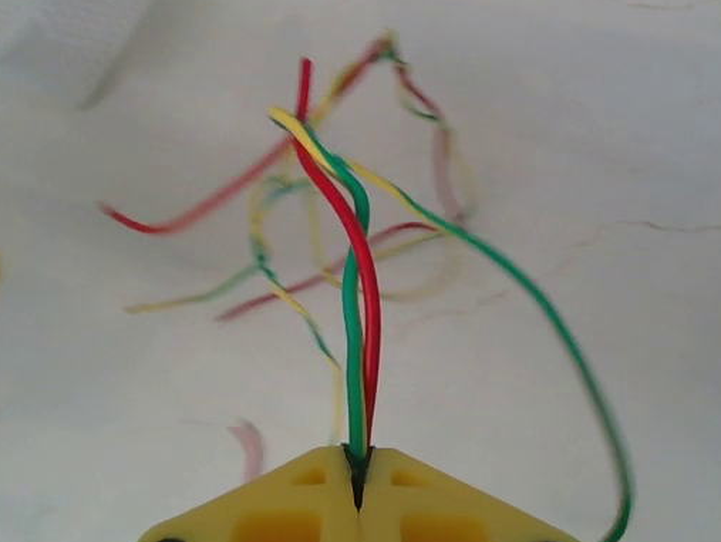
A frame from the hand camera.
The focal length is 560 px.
**How far off is the point at 671,151 from whoever took this picture (cm)?**
34.3 centimetres

**Guess how far the point at 57,343 is from the lens. Answer in cm.**
36.7 centimetres

**Estimate the camera's range to the point at 334,431. Answer in cm.**
31.3 centimetres

**Which sits in front relative to the camera, the point at 620,410 or the point at 229,502?**
The point at 229,502

**how far between the point at 622,86 and the point at 671,151
Answer in cm.**
5.7 centimetres

**How much is the distance from the point at 229,502 to the point at 334,431 (cm)?**
24.8 centimetres

**how far the point at 461,141 from the point at 57,343
Answer in cm.**
30.1 centimetres

